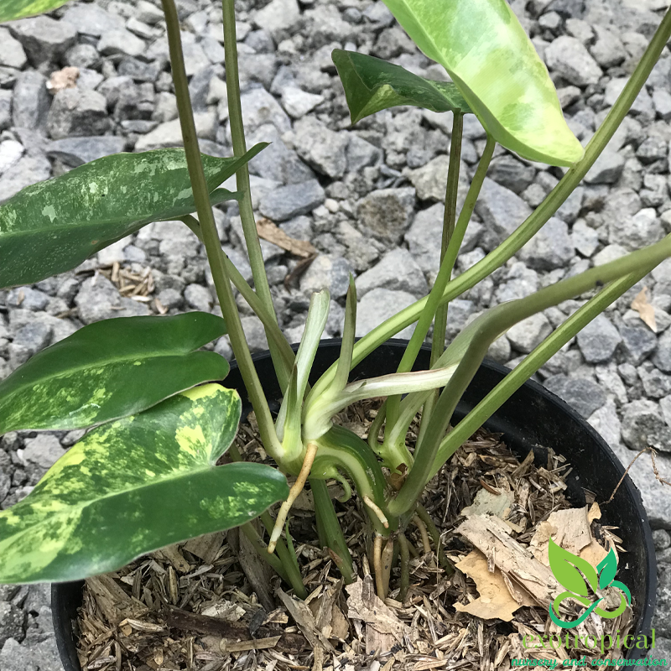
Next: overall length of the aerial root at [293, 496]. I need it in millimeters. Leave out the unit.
42

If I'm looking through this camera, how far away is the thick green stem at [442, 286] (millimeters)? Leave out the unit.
368

